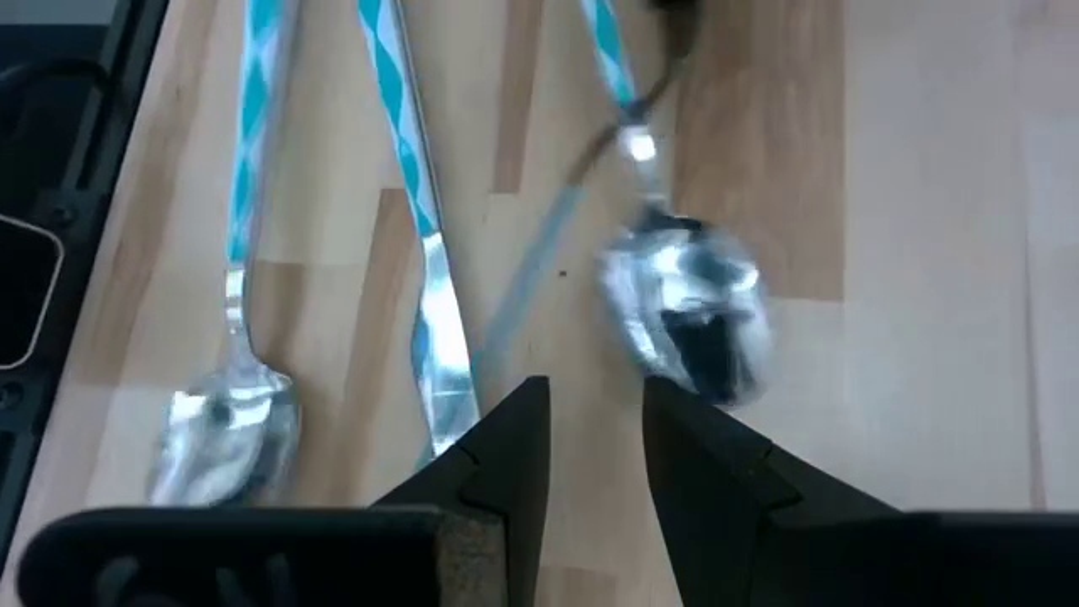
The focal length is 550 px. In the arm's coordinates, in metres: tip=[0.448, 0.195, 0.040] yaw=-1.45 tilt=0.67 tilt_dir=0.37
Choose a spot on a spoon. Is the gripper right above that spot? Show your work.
Spoon: pixel (683, 312)
Where the gripper would land: (616, 416)
Gap right in the picture ≈ 0.018 m
Gap up in the picture ≈ 0.023 m
Picture right, in the arm's axes = (cos(yaw), sin(yaw)) = (cos(-1.45), sin(-1.45)) = (0.121, -0.993)
Picture up, in the arm's axes = (-sin(yaw), cos(yaw)) = (0.993, 0.121)
Move = gap right × picture right + gap up × picture up = 0.018 × (0.121, -0.993) + 0.023 × (0.993, 0.121) = (0.025, -0.015) m
New position = tip + move = (0.448, 0.195) + (0.025, -0.015) = (0.473, 0.180) m
Distance to move = √(0.025² + (-0.015)²) = 0.029 m
Lined up (within 0.02 m)? 0.029 ≥ 0.02, so no
